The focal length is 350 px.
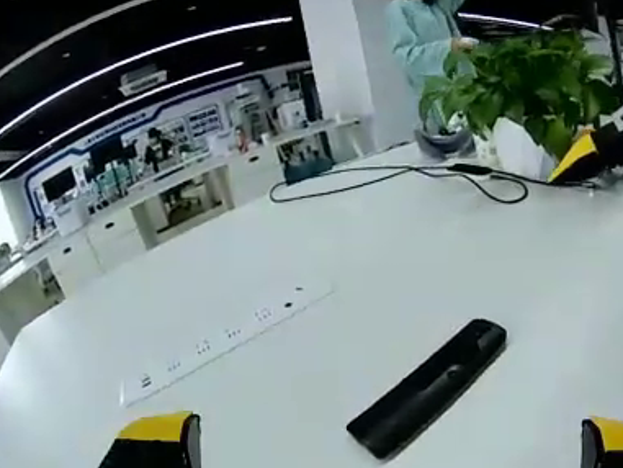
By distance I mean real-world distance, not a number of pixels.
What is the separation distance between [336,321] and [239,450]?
0.168 meters

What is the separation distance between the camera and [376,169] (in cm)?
86.7

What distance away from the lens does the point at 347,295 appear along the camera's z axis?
388 mm

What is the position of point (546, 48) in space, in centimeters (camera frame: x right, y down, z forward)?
(37.4, -32.7, 42.0)

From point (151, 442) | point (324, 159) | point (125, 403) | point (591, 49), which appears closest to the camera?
point (151, 442)

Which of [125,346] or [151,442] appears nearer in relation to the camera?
[151,442]

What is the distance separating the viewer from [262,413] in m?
0.264

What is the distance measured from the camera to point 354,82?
2833mm

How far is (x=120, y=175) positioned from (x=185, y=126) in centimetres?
115.4

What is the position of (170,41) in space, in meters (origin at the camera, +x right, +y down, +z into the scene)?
(-2.073, -2.551, 3.909)

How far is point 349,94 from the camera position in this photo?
2.951 meters

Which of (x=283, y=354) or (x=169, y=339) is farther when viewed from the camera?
(x=169, y=339)

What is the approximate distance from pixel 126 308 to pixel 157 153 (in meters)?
4.560

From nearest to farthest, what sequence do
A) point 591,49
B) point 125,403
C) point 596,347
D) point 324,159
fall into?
point 596,347
point 125,403
point 591,49
point 324,159

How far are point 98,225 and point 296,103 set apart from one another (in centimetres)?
220.9

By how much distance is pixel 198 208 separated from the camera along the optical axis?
381.2 cm

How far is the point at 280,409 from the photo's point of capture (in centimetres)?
26.3

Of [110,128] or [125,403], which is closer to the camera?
[125,403]

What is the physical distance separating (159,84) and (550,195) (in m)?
5.387

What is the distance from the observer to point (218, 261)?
0.605 m

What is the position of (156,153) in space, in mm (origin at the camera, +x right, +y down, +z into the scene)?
(-2272, -1131, 4494)

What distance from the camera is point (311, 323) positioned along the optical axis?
1.186ft

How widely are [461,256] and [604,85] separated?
409mm
